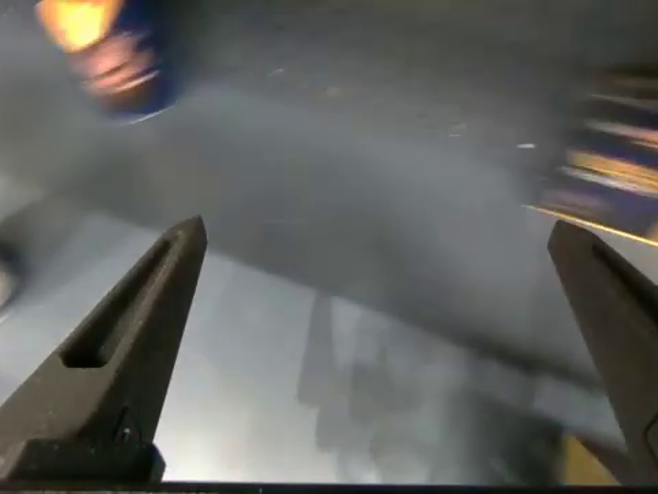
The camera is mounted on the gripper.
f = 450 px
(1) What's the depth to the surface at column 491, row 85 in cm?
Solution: 38.4 cm.
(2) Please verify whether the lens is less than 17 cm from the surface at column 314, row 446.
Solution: No.
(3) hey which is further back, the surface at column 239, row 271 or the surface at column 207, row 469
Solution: The surface at column 239, row 271.
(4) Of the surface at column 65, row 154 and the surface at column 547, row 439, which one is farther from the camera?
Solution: The surface at column 65, row 154.
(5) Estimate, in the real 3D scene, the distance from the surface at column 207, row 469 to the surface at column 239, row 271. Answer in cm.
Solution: 12.4 cm.
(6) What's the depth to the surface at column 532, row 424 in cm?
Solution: 25.8 cm.
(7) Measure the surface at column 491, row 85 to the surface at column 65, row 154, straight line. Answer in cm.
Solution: 36.2 cm.
